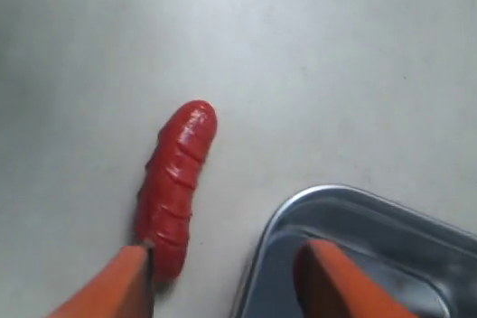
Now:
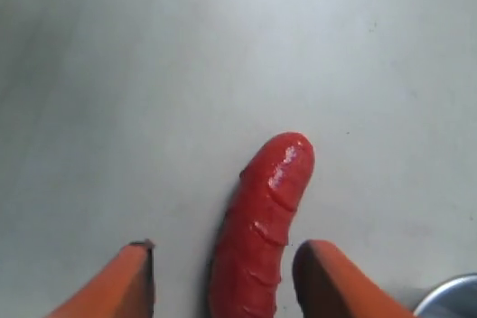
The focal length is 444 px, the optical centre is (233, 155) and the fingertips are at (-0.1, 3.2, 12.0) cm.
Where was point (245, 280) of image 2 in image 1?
[158, 212]
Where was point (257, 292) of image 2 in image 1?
[169, 222]
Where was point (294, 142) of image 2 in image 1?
[198, 106]
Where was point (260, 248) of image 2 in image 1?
[171, 188]
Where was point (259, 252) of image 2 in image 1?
[170, 191]
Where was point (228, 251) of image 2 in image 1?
[146, 193]
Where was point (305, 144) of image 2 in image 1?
[208, 108]
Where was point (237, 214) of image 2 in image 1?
[153, 165]
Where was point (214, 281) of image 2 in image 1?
[136, 217]
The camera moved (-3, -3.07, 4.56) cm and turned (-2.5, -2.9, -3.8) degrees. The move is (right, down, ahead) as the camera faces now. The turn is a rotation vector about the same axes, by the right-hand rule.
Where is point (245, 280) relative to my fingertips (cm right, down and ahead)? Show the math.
In image 1: (158, 212)
Lens distortion: small
Corrected for the turn = (158, 212) rotated by (2.5, 2.9, 3.8) degrees = (178, 188)
Shift in y = 188 − 280 = -92 px
Pixels from centre = 188 − 155 = 33 px
Depth = (focal length × move down − pixels from centre × move ahead) / shift = (444 × (-3.07) − 33 × 4.56) / (-92) = (-1363.08 − 150.48) / (-92) = -1513.56 / (-92) = 16.5 cm
Right of the camera = (x − centre x) × depth / focal length = (245 − 233) × 16.5 / 444 = 0.4 cm
Down from the camera = (y − centre y) × depth / focal length = (280 − 155) × 16.5 / 444 = 4.6 cm
From the fingertips = (right, down, depth) − fingertips = (0.4, 4.6, 16.5) − (-0.1, 3.2, 12.0) = (0.5, 1.4, 4.5) cm
Between the fingers? no
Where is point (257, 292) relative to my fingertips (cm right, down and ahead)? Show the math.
In image 1: (169, 222)
Lens distortion: small
Corrected for the turn = (169, 222) rotated by (2.5, 2.9, 3.8) degrees = (188, 198)
Shift in y = 198 − 292 = -94 px
Pixels from centre = 198 − 155 = 43 px
Depth = (focal length × move down − pixels from centre × move ahead) / shift = (444 × (-3.07) − 43 × 4.56) / (-94) = (-1363.08 − 196.08) / (-94) = -1559.16 / (-94) = 16.6 cm
Right of the camera = (x − centre x) × depth / focal length = (257 − 233) × 16.6 / 444 = 0.9 cm
Down from the camera = (y − centre y) × depth / focal length = (292 − 155) × 16.6 / 444 = 5.1 cm
From the fingertips = (right, down, depth) − fingertips = (0.9, 5.1, 16.6) − (-0.1, 3.2, 12.0) = (1.0, 1.9, 4.6) cm
Between the fingers? no
